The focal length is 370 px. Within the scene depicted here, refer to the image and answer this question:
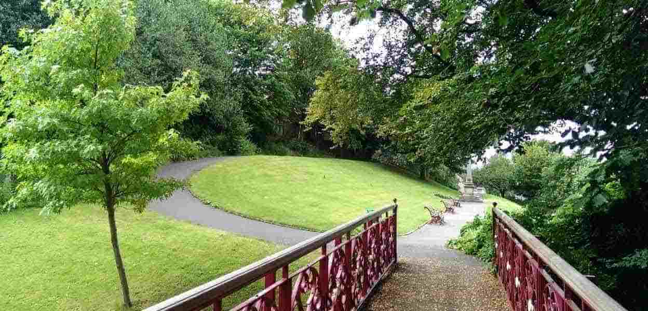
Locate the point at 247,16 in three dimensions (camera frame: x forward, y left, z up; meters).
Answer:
(9.58, 1.97, 3.62)

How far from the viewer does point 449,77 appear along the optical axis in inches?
290

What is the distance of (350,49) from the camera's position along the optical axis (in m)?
9.96

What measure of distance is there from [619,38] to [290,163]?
20.4 meters

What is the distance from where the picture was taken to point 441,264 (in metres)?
7.27

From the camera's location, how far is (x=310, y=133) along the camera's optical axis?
36062mm

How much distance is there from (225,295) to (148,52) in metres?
21.1

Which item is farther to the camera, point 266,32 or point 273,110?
point 273,110

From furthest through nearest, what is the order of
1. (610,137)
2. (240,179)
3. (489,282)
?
(240,179), (489,282), (610,137)

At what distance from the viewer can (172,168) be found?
17828mm

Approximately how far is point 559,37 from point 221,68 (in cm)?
2280

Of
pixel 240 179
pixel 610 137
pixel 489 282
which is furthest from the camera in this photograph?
pixel 240 179

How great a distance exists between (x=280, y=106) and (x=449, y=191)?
15135 mm

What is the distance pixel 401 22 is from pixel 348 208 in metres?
8.64

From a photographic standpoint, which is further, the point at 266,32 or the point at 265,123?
the point at 265,123

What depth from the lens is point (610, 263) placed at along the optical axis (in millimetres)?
4109

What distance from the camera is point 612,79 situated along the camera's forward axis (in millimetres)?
2854

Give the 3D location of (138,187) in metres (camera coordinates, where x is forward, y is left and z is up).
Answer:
(7.09, 3.56, -0.62)

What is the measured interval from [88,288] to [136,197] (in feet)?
6.65

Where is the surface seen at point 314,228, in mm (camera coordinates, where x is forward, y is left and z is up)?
(11797, 291, -2333)

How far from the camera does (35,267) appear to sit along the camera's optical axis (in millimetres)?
8062

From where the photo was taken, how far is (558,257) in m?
2.09

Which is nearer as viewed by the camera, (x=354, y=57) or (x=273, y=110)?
(x=354, y=57)
